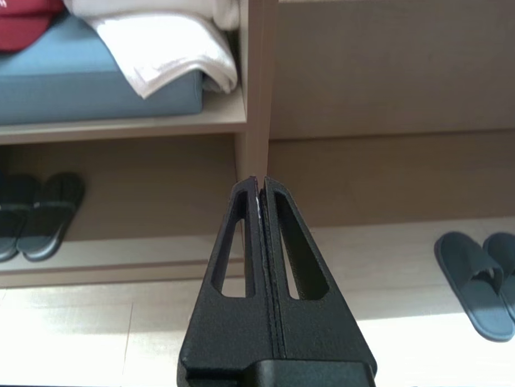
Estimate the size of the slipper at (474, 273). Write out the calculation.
Real size ≈ 26.1 cm
Opposite edges: (451, 232), (510, 338)
Size in pixels = √((510 - 451)² + (338 - 232)²) = 121 px
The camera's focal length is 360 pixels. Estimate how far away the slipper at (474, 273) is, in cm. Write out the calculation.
Distance from the camera = focal length × real size / size in pixels = 360 × 26.1 / 121 = 77.7 cm
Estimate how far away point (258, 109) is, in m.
0.552
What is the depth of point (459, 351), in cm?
72.9
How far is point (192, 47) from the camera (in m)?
0.526
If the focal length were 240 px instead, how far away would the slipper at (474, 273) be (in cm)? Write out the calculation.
Distance from the camera = focal length × real size / size in pixels = 240 × 26.1 / 121 = 51.8 cm
